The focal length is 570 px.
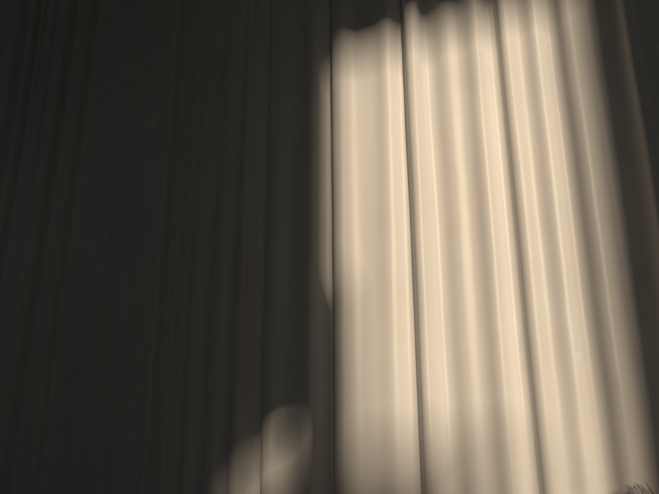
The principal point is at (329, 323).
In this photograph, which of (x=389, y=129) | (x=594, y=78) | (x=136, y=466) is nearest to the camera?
(x=594, y=78)

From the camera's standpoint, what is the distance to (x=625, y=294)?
322 cm

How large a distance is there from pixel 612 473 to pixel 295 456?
190 centimetres

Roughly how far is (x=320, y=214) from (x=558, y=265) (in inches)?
66.5

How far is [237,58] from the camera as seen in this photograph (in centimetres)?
478

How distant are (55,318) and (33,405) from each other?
30.3 inches

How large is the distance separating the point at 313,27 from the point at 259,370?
108 inches

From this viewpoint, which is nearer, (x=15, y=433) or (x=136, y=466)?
(x=136, y=466)

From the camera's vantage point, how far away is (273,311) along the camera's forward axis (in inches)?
159

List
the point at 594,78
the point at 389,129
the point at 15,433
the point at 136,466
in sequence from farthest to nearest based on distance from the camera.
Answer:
the point at 15,433
the point at 136,466
the point at 389,129
the point at 594,78

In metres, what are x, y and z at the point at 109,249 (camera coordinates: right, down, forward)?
(-1.88, -0.63, 4.85)

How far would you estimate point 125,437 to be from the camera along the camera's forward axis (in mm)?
4374

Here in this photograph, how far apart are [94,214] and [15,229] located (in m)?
0.97

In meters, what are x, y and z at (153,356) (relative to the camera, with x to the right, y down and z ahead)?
(-1.36, 0.26, 4.38)

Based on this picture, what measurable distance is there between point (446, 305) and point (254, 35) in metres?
2.88

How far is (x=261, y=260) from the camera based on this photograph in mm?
4317

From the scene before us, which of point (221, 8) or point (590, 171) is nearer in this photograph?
point (590, 171)

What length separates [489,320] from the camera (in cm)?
346

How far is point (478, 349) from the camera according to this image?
11.4 feet

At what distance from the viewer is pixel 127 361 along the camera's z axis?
4.51m

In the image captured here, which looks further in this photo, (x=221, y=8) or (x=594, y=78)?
(x=221, y=8)

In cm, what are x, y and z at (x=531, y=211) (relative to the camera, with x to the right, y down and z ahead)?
(125, -69, 350)

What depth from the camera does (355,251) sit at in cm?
393
